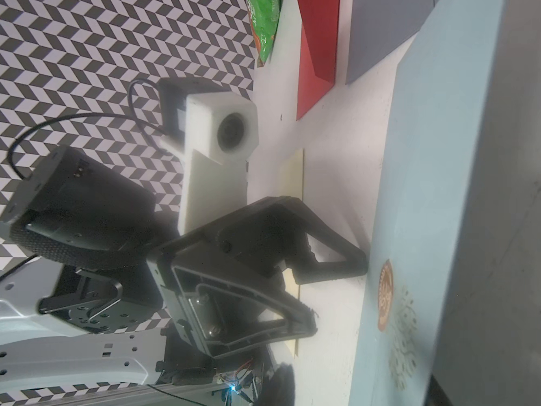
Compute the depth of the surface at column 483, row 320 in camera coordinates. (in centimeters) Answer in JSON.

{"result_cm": 8.4}

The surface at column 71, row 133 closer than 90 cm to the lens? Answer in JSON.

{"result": true}

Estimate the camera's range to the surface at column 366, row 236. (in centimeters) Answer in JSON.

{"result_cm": 16.3}

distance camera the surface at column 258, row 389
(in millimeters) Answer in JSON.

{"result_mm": 416}

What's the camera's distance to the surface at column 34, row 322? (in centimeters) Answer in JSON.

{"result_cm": 26.8}

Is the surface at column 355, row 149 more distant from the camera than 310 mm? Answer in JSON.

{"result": false}

